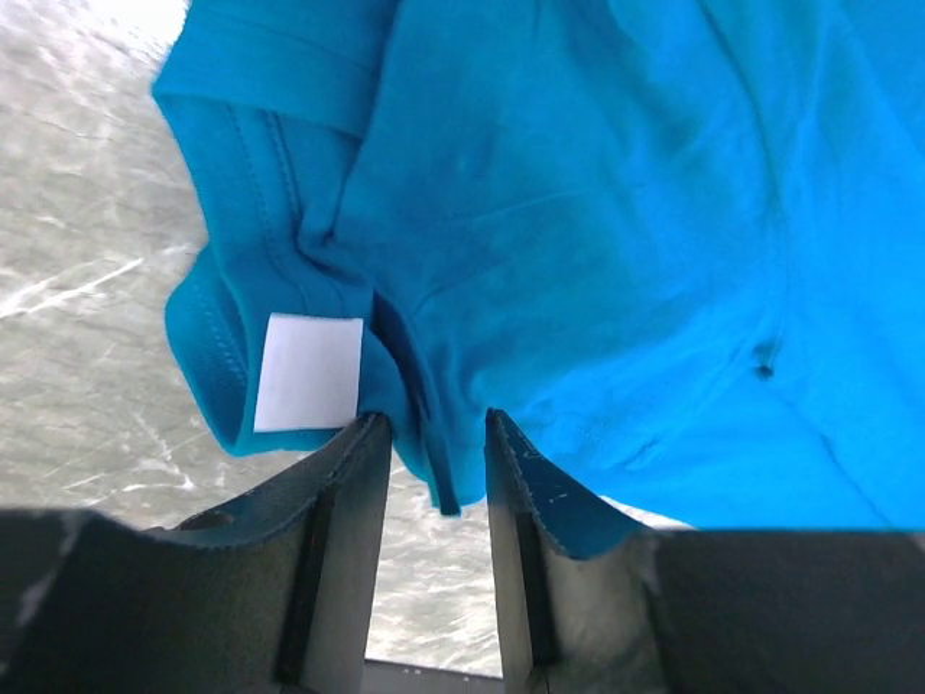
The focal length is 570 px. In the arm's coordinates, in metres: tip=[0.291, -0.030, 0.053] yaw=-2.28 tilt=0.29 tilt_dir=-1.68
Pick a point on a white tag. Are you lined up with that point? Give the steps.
White tag: at (308, 372)
Going straight down, the gripper lands at: (422, 361)
Gap right in the picture ~ -0.032 m
Gap up in the picture ~ 0.014 m
Picture right, in the arm's axes = (cos(yaw), sin(yaw)) = (cos(-2.28), sin(-2.28)) = (-0.651, -0.759)
Picture up, in the arm's axes = (-sin(yaw), cos(yaw)) = (0.759, -0.651)
Move = gap right * picture right + gap up * picture up = -0.032 * (-0.651, -0.759) + 0.014 * (0.759, -0.651) = (0.031, 0.015) m
Goal = tip + move = (0.291, -0.030) + (0.031, 0.015) = (0.322, -0.015) m
Distance to move = sqrt(0.031**2 + 0.015**2) = 0.034 m
Lined up (within 0.02 m)? 0.034 >= 0.02, so no
